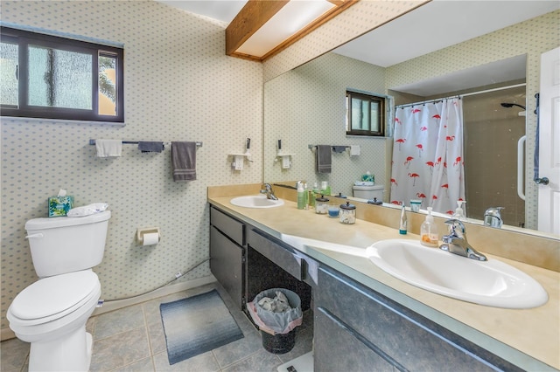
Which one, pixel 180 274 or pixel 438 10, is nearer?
pixel 438 10

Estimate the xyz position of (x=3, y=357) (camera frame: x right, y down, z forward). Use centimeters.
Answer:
(-171, 107, 166)

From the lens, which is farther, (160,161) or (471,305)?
(160,161)

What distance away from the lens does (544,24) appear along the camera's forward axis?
38.1 inches

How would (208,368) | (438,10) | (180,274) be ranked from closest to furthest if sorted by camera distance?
(438,10)
(208,368)
(180,274)

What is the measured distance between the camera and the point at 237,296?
194cm

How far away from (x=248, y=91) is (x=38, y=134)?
166 centimetres

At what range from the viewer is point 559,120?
94 cm

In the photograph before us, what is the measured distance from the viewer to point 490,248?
3.65 feet

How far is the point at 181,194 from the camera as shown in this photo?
238cm

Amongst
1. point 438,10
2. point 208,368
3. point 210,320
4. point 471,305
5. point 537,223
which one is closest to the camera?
point 471,305

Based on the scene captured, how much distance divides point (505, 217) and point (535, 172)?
0.67 feet

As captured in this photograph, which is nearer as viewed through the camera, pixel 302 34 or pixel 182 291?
pixel 302 34

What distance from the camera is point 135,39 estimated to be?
83.0 inches

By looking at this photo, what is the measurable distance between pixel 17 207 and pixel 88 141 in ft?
2.03

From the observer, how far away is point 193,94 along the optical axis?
236cm

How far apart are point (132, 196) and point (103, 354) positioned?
109cm

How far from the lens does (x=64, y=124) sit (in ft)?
6.23

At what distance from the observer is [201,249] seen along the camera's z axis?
8.31 ft

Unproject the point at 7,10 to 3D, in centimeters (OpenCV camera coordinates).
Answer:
(-176, -114, 173)

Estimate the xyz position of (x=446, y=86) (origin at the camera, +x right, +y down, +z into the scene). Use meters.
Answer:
(0.79, -0.47, 1.26)

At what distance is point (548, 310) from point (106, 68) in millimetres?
2782

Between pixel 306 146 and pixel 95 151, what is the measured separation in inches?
63.8
